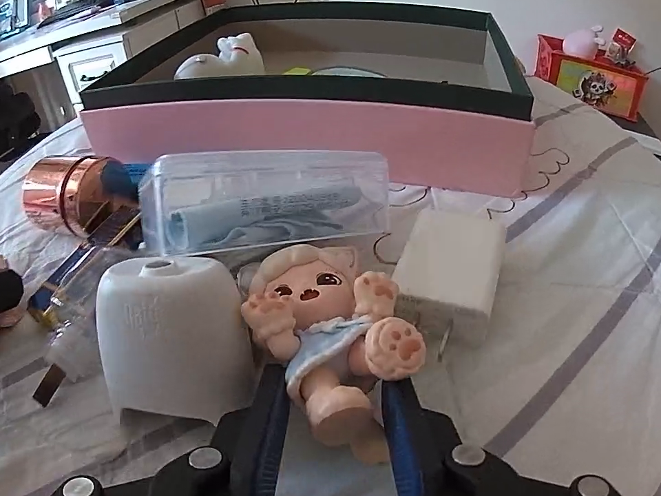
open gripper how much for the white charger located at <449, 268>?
~3.7 centimetres
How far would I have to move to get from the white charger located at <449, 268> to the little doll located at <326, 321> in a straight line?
~5.9 centimetres
